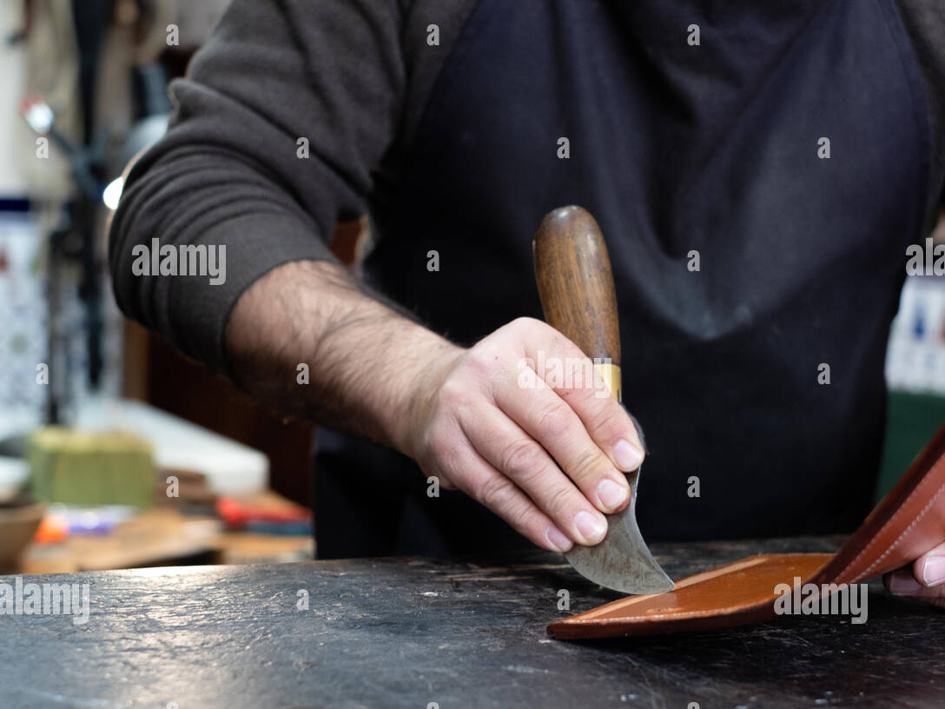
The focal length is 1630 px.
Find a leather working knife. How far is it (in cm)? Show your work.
Position in the image: (601, 341)
Edges: (564, 209), (631, 593)
Apparent size = sqrt((631 - 564)^2 + (593 - 209)^2) = 390 px
Actual size ≈ 19.5 cm
Depth = focal length * actual size / apparent size = 1630 * 19.5 / 390 = 81.5 cm
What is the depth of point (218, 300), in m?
0.915
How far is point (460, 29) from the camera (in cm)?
99.0
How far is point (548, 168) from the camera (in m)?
1.009
